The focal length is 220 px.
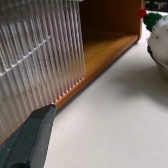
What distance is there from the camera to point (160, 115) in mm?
268

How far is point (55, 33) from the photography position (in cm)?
24.7

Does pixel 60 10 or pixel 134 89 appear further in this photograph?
pixel 134 89

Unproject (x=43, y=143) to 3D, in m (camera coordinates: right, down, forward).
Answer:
(-0.016, 0.024, 0.088)

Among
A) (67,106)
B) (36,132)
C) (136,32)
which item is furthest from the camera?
(136,32)

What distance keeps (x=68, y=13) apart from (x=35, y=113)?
0.186 metres

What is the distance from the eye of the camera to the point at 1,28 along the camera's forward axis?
7.63 inches

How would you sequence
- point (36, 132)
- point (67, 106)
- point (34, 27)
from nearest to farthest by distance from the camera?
point (36, 132) → point (34, 27) → point (67, 106)

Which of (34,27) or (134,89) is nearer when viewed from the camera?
(34,27)

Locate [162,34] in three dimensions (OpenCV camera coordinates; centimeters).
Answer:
(11.0, -6.9, 29.9)

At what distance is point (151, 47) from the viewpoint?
32.0 centimetres

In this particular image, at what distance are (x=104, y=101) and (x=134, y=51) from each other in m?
0.172

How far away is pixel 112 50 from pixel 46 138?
1.013 ft

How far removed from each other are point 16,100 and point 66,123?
0.073 metres

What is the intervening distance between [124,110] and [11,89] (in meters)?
0.145

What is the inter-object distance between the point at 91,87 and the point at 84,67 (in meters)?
0.039

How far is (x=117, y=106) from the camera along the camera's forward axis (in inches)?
11.44

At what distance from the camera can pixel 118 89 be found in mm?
324

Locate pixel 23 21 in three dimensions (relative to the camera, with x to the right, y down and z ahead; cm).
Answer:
(-5.6, -5.8, 21.1)

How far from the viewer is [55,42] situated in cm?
25.1

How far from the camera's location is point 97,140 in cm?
24.4

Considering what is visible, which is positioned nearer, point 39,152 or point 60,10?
point 39,152

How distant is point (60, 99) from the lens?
10.93 inches
